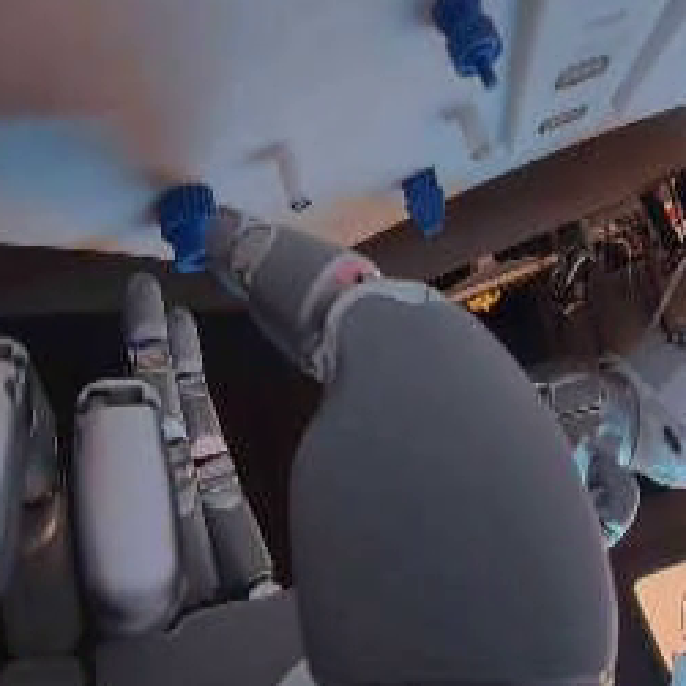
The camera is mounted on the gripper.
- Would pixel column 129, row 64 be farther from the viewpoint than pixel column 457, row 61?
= No
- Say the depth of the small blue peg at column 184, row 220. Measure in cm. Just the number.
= 11.4
